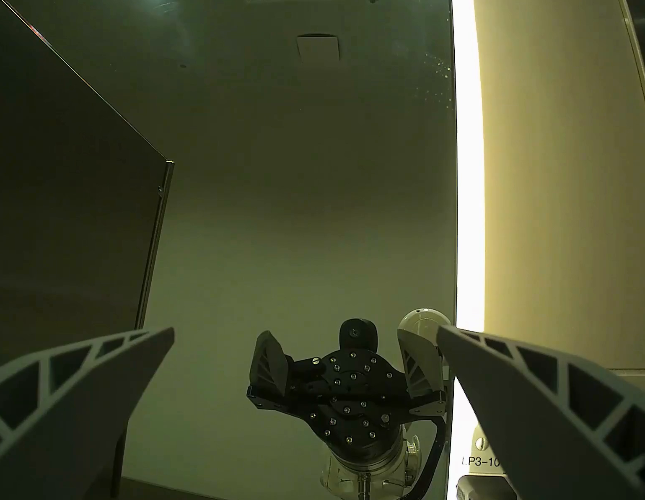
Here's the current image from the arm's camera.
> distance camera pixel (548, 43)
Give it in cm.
30.5 centimeters or so.
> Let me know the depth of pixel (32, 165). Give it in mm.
467 millimeters or so.
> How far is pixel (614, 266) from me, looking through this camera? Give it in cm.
I'd estimate 26.7 centimeters.
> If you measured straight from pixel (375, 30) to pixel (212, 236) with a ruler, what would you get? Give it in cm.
They're about 96.5 centimeters apart.
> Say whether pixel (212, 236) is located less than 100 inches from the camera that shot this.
Yes.
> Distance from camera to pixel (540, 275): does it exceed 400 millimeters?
No.
